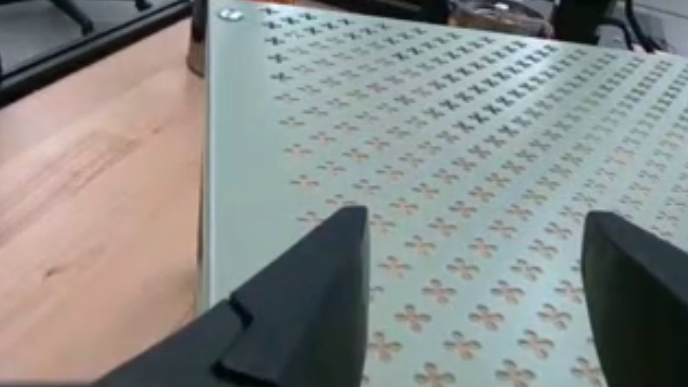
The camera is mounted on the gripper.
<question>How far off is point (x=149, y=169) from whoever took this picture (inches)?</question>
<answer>16.5 inches</answer>
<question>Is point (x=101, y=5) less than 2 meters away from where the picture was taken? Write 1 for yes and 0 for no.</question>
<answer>0</answer>
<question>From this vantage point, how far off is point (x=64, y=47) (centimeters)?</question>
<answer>54.4 centimeters</answer>
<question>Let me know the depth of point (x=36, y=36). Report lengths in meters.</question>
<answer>2.490 meters</answer>
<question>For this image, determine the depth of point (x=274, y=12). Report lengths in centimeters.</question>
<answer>27.9 centimeters</answer>
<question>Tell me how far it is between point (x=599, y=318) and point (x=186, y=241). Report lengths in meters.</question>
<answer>0.294 meters</answer>
